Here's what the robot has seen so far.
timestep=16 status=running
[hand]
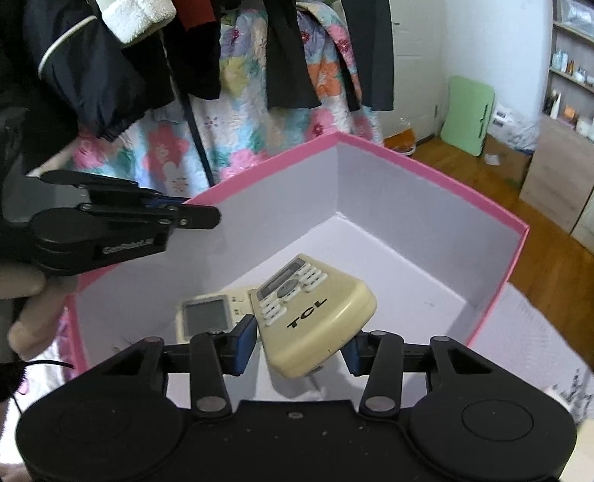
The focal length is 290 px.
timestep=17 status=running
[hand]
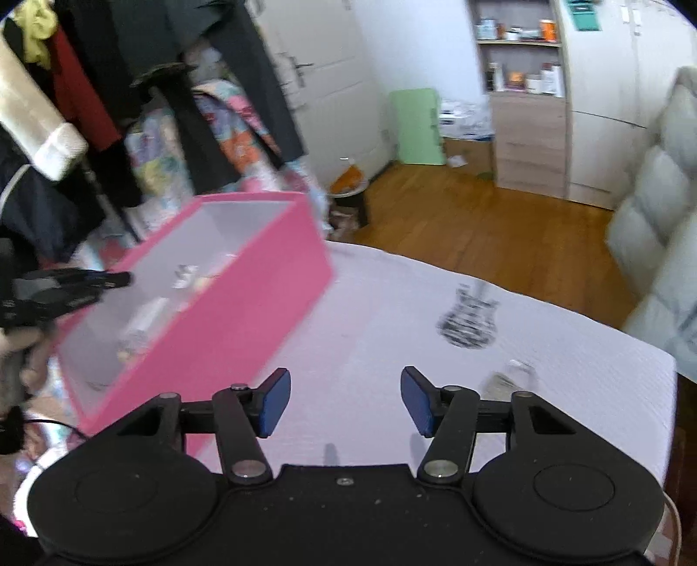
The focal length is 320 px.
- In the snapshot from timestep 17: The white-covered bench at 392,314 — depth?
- about 31.4 centimetres
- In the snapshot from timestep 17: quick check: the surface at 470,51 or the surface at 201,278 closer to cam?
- the surface at 201,278
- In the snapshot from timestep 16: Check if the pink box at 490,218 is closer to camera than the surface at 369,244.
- yes
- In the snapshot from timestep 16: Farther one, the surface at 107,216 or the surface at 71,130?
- the surface at 71,130
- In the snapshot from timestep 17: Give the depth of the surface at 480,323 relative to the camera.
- about 27.8 centimetres
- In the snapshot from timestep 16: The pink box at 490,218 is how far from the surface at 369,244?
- about 14.6 centimetres
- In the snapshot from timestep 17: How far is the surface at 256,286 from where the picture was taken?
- about 26.9 centimetres
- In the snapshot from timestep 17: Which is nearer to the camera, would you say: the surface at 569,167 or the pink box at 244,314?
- the pink box at 244,314
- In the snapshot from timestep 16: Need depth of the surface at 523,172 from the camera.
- about 141.2 centimetres
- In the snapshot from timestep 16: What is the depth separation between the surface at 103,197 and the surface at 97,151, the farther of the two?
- about 40.9 centimetres
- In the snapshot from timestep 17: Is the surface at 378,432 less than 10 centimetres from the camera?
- no
